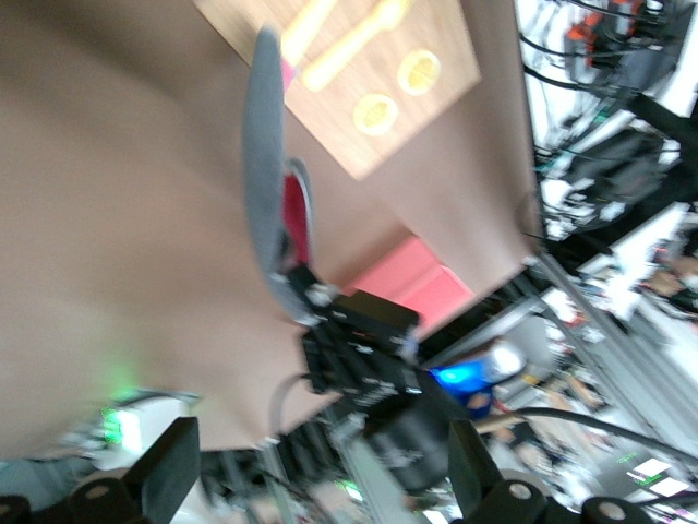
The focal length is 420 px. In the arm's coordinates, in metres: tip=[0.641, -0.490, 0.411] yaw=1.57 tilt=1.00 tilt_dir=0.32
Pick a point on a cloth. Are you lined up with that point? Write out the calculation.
Cloth: pixel (263, 185)
Spot straight below the gripper: above the image
Gap right in the image ≈ 0.034 m
Gap up in the image ≈ -0.068 m
Image right, in the arm's axes = (cos(yaw), sin(yaw)) = (cos(1.57), sin(1.57)) = (0.001, 1.000)
Image up, in the arm's axes = (-sin(yaw), cos(yaw)) = (-1.000, 0.001)
Move = gap right × image right + gap up × image up = 0.034 × (0.001, 1.000) + (-0.068) × (-1.000, 0.001) = (0.068, 0.034) m
Target = tip + move = (0.641, -0.490) + (0.068, 0.034) = (0.709, -0.456) m
Length of the move = √(0.068² + 0.034²) = 0.076 m
Lined up (within 0.02 m)? 0.076 ≥ 0.02, so no
